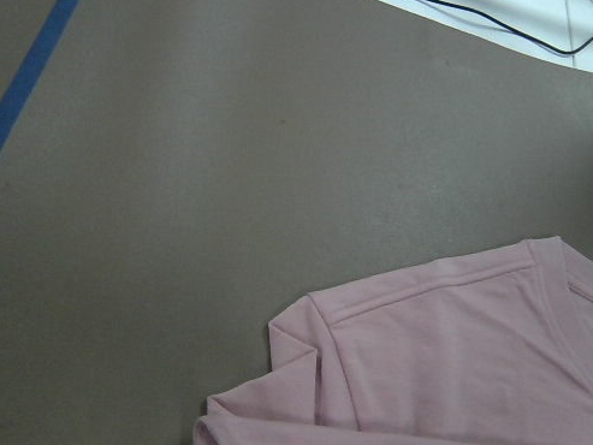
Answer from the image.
From the viewpoint of this photo, the spot at pixel (494, 415) is 25.4 centimetres away.
The estimated distance from the spot at pixel (494, 415) to the spot at pixel (165, 87) is 22.3 centimetres.
The spot at pixel (493, 79) appears at a camera distance of 35.2 centimetres.
Straight-line distance, the spot at pixel (53, 417) to the spot at pixel (434, 365): 16.0 centimetres.
Measured from the camera, the spot at pixel (434, 365) is 25.8 centimetres away.
The depth of the spot at pixel (558, 117) exceeds that of the spot at pixel (53, 417) by 14.4 centimetres.
The spot at pixel (168, 171) is at a depth of 26.4 centimetres.
